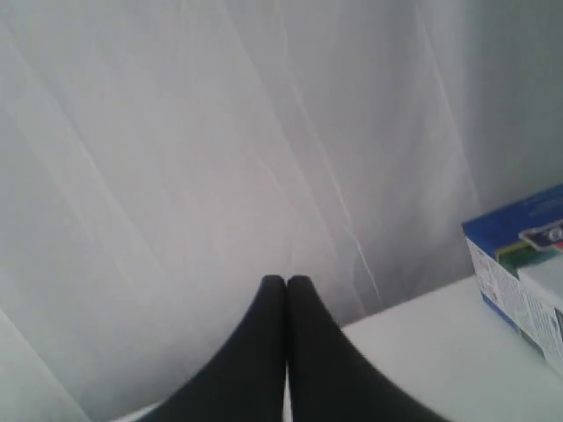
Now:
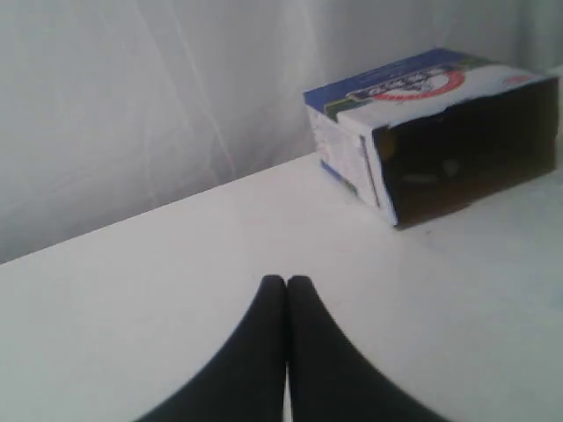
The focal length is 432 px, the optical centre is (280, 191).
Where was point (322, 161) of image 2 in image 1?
[484, 295]
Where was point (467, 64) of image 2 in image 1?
out of view
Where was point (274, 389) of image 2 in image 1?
on the gripper
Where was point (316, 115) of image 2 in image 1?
[481, 253]
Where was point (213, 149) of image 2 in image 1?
[356, 268]
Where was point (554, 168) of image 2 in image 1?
out of view
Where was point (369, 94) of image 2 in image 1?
[549, 238]
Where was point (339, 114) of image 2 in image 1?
[519, 271]
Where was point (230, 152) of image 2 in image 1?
[373, 271]
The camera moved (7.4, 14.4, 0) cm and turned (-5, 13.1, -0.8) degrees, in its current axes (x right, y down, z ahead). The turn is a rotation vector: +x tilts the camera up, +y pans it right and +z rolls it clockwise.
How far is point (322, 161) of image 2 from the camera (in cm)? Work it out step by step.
Match in image 1: (484, 295)
Lens distortion: small
With the camera's turn undone = (484, 295) rotated by (5, -13.1, 0.8) degrees = (370, 251)
Disparity in y = 251 - 161 = 90 px
Pixels from centre = 251 - 191 = 60 px
Depth = (focal length × move down - pixels from centre × move ahead) / disparity = (432 × 14.4 - 60 × 0) / 90 = (6220.8 - 0) / 90 = 6220.8 / 90 = 69.1 cm
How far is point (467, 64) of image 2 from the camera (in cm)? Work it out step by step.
Match in image 1: out of view, so can't triangulate
Estimated depth ≈ 59.8 cm
